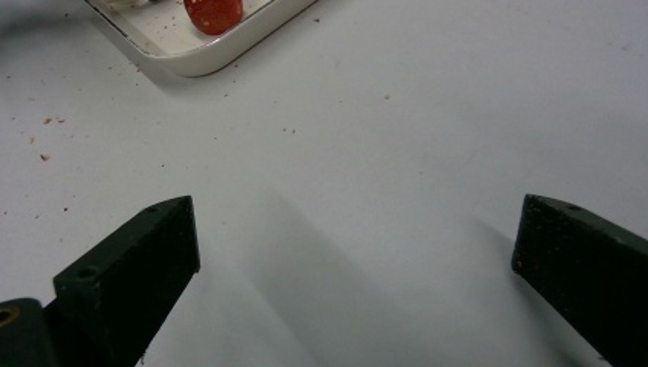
Estimate, in the real 3D scene, the distance from the tray at (x=190, y=61) to the surface at (x=58, y=224). I need it in centimetres.

9.2

Estimate, in the real 3D scene, the distance from the surface at (x=340, y=178) to the surface at (x=387, y=156). I need it in centimetres.

2.0

Estimate, in the real 3D scene, the distance from the surface at (x=263, y=150) to the surface at (x=40, y=159). I need it in centimetres.

11.7

Estimate, in the real 3D scene, the distance from the surface at (x=358, y=57) to the surface at (x=437, y=75). I need it in centimetres.

3.9

Tell me how far into the scene the tray at (x=190, y=61) sits, measured from the camera. I need it in centimetres.

15.9

Going by depth from the camera, is the surface at (x=40, y=159) the nearer one relative to the surface at (x=263, y=150)?

no

Is the surface at (x=58, y=224) less than 7 cm out from the lens?

no

Report the depth value at the surface at (x=358, y=57). I need it in centimetres.

16.0

